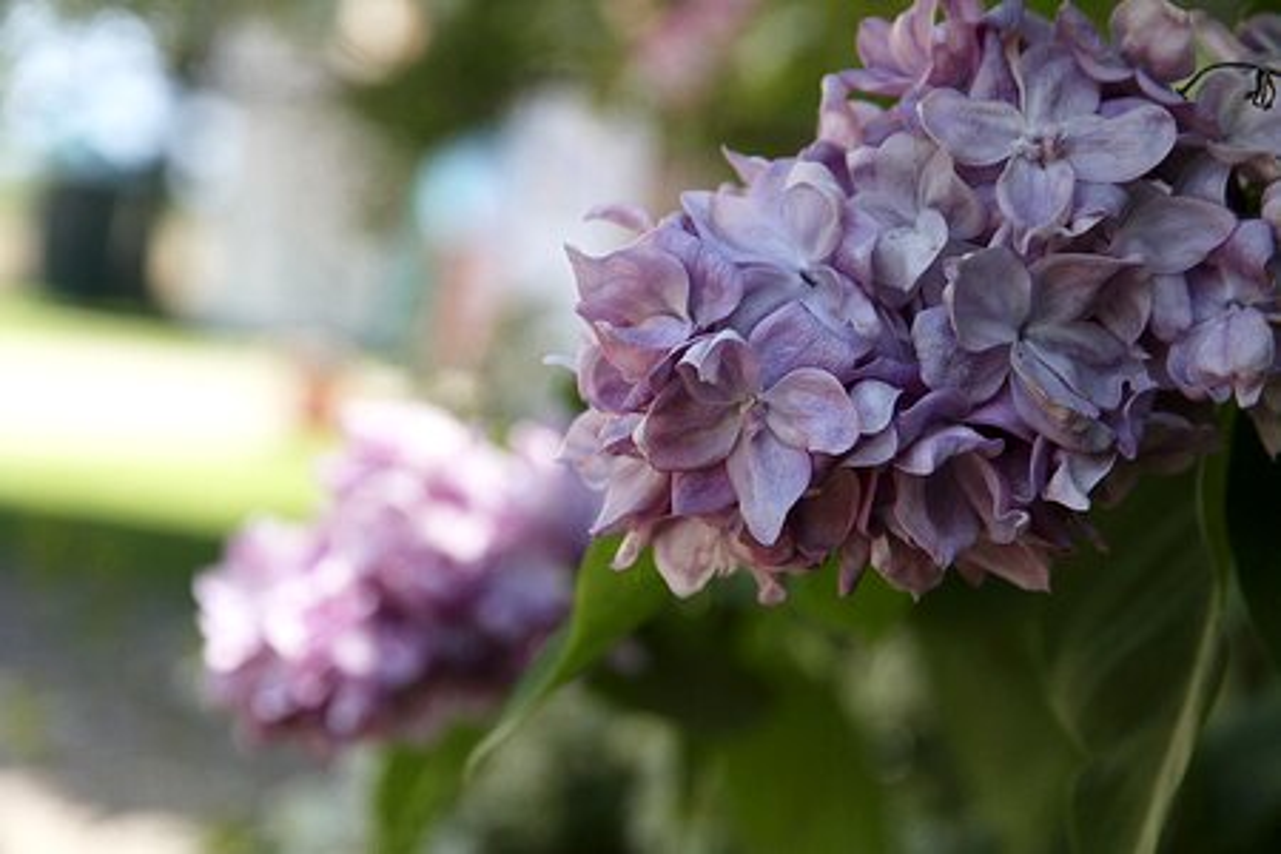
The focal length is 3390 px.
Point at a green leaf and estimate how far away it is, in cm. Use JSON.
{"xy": [582, 636], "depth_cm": 39.6}
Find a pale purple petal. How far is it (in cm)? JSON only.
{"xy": [1174, 234], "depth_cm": 33.2}
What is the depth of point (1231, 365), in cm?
32.7
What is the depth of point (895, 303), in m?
0.328
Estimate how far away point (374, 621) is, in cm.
51.5
